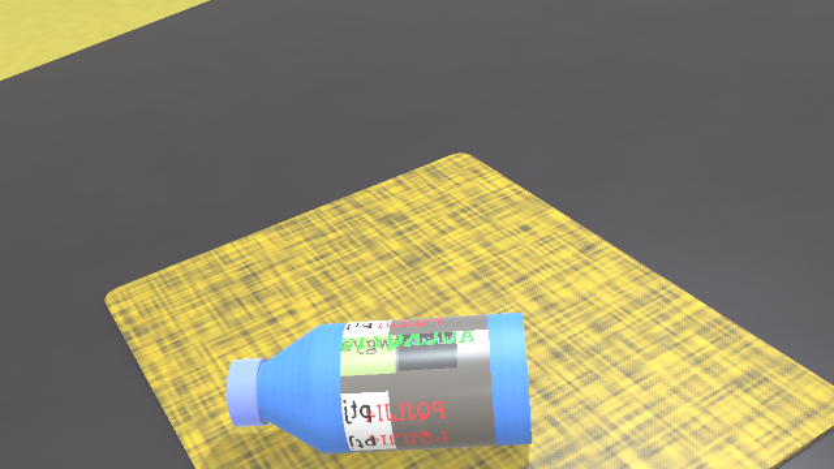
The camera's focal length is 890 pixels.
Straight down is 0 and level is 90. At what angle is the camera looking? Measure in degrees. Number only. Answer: 56
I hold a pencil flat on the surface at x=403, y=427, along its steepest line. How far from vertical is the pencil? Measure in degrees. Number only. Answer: 4
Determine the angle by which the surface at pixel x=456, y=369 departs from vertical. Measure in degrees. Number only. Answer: 53
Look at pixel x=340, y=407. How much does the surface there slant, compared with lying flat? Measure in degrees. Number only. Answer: 63
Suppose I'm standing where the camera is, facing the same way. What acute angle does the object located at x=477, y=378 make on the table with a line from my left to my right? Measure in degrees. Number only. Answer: 2
